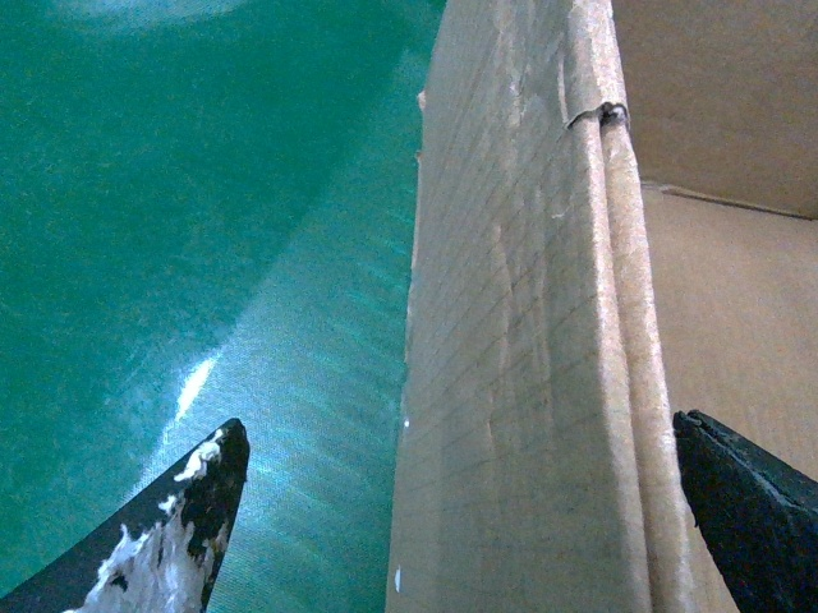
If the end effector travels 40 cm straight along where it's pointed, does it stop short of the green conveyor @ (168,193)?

No.

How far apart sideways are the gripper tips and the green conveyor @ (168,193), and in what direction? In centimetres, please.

Left 15 cm.

